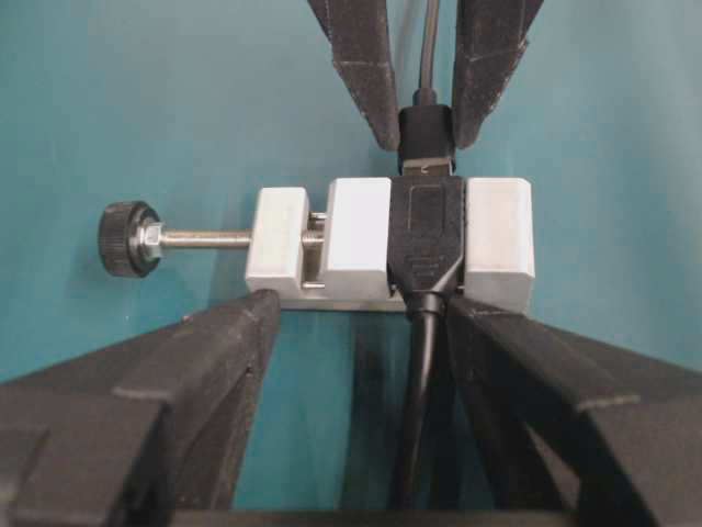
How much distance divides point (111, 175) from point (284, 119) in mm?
55

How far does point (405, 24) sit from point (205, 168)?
0.081 meters

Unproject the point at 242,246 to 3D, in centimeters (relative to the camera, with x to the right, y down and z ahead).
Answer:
(-2.4, -0.3, 17.8)

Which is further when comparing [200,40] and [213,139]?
[200,40]

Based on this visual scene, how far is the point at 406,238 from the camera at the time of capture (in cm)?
15.8

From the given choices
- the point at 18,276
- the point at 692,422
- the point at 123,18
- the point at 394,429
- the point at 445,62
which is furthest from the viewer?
the point at 123,18

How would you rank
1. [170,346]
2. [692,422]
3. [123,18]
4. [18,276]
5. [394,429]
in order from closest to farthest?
[692,422] → [170,346] → [394,429] → [18,276] → [123,18]

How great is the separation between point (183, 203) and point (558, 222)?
4.11 inches

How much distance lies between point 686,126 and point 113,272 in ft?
0.527

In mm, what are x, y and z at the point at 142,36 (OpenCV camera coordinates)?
(-67, -76, 238)

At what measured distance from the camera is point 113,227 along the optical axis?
0.565ft

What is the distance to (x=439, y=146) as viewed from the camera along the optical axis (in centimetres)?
17.2

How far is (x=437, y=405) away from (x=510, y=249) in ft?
0.130

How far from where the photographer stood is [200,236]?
0.178 meters

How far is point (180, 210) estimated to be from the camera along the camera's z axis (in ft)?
0.657

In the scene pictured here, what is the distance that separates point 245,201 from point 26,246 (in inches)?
2.53

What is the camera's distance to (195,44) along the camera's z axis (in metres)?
0.233

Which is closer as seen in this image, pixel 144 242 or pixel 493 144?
pixel 144 242

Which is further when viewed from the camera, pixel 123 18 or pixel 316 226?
pixel 123 18

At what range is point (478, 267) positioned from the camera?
0.152 metres

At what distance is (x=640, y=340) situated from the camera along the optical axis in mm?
166

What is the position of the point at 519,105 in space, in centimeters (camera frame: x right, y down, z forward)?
(5.3, -4.5, 20.5)

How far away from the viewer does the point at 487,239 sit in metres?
0.156
